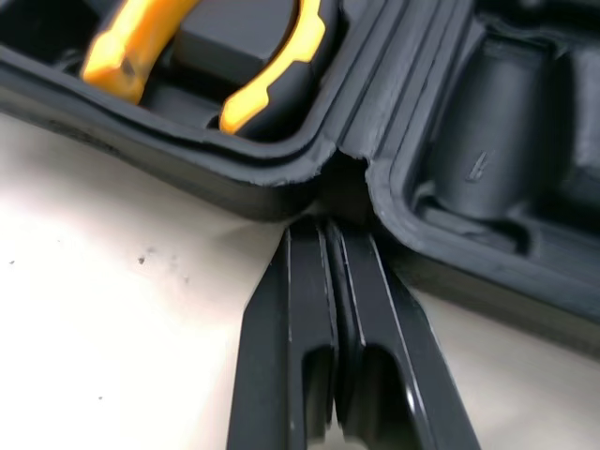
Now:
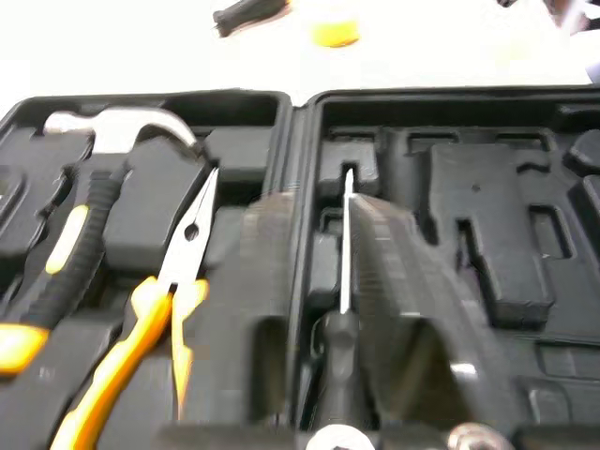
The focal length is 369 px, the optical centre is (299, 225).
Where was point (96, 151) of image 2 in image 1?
out of view
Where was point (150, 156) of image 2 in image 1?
out of view
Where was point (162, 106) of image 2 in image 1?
out of view
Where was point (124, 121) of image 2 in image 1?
out of view
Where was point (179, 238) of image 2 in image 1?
out of view
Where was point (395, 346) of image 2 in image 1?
on the gripper
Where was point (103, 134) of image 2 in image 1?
out of view
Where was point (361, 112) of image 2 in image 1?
out of view
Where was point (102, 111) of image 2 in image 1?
out of view
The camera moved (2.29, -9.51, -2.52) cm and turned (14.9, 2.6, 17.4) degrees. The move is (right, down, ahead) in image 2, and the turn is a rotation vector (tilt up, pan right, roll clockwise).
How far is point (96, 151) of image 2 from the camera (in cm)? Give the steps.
Match in image 1: out of view, so can't triangulate
Estimated depth: about 19.9 cm
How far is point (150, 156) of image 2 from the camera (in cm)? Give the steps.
Match in image 1: out of view, so can't triangulate
Estimated depth: about 19.3 cm
